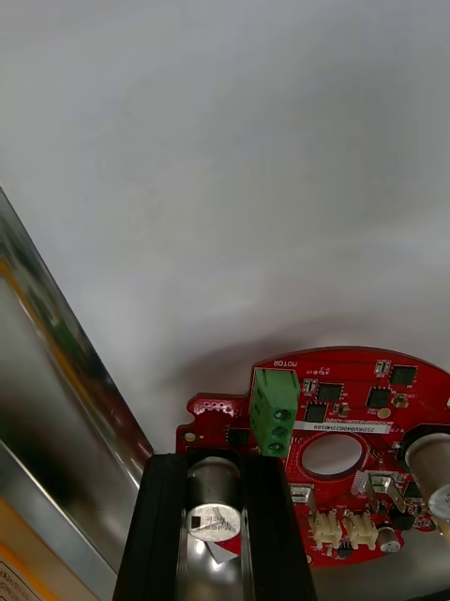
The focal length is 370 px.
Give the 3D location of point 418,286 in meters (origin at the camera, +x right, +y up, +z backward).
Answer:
(0.061, 0.001, -0.111)

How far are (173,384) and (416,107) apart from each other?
0.100 meters

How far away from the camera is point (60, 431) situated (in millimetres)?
100

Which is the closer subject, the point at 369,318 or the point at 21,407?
the point at 21,407

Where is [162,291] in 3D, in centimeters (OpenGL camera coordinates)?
(-1.5, 0.0, -10.1)

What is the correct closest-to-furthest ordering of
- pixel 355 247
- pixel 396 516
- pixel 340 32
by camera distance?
pixel 340 32 < pixel 355 247 < pixel 396 516

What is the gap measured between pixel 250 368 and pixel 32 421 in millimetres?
63

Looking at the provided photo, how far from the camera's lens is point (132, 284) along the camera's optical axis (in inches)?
3.89

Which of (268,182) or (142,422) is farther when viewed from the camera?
(142,422)

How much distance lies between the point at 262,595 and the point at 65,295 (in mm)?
79

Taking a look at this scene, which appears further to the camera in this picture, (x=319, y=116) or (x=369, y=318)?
(x=369, y=318)

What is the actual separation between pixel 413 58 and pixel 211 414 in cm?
10.6

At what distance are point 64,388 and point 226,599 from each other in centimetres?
11.7

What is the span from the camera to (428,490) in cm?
10.2

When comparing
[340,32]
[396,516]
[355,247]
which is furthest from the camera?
[396,516]

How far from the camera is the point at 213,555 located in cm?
15.0

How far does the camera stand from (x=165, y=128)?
0.083 meters

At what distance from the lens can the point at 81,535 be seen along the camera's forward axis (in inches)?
4.13

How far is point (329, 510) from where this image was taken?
0.127m

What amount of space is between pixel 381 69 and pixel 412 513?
136mm

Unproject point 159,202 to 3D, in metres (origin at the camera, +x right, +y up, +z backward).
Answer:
(-0.014, 0.022, -0.090)

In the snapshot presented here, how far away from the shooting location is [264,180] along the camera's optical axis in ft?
0.300

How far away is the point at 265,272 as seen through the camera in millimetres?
102
